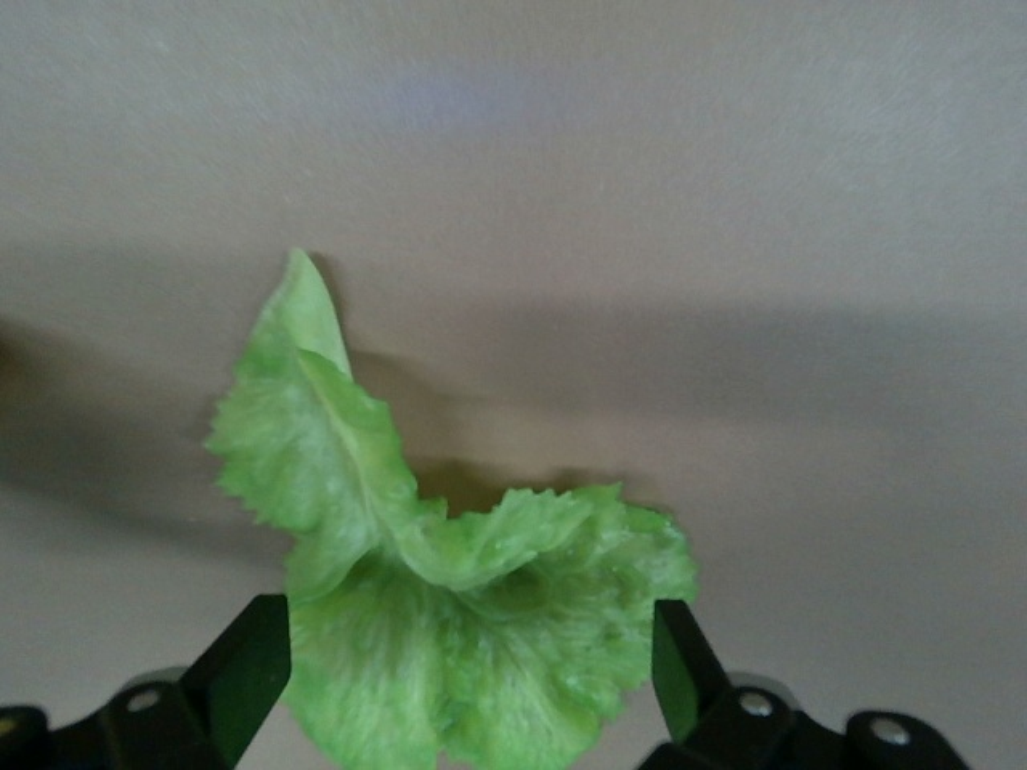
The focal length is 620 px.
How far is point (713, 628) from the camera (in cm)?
19.9
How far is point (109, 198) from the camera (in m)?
0.159
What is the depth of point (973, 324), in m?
0.173
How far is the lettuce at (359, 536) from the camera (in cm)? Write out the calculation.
Physical size ~ 14.9 cm
Opposite edges: (214, 430), (608, 718)
Apparent size = sqrt((608 - 214)**2 + (718 - 430)**2) = 488 px
Distance = focal length * physical size / apparent size = 620 * 14.9 / 488 = 18.9 cm
